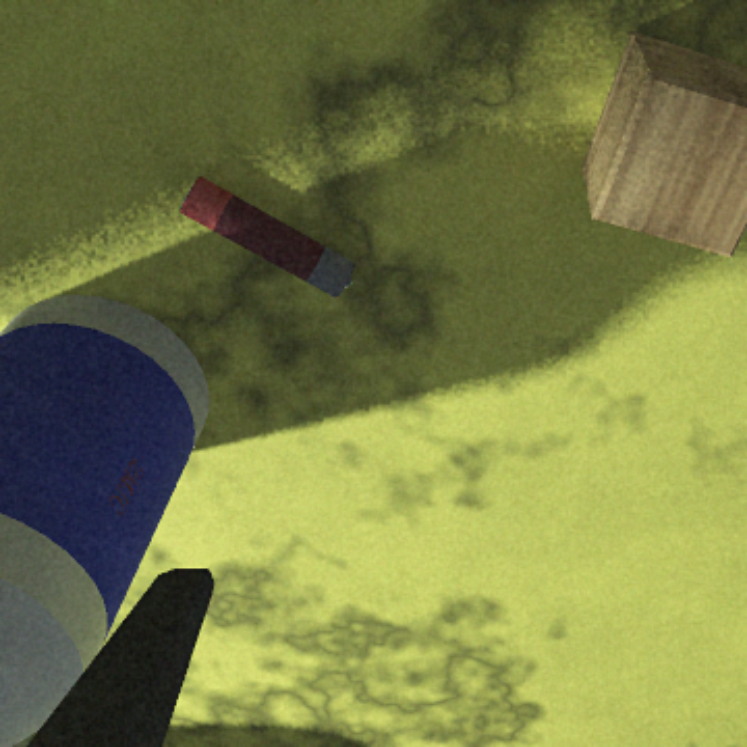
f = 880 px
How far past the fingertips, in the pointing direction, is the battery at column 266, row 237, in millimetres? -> Looks like 111 millimetres.
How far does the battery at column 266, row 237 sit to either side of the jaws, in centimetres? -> From here, 6.6 centimetres to the left.
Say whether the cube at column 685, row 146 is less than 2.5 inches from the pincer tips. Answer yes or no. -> no
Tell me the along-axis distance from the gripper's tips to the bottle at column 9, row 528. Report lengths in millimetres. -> Roughly 37 millimetres.
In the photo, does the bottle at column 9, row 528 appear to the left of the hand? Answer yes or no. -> yes
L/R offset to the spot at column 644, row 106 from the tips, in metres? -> 0.022 metres to the right, more or less.
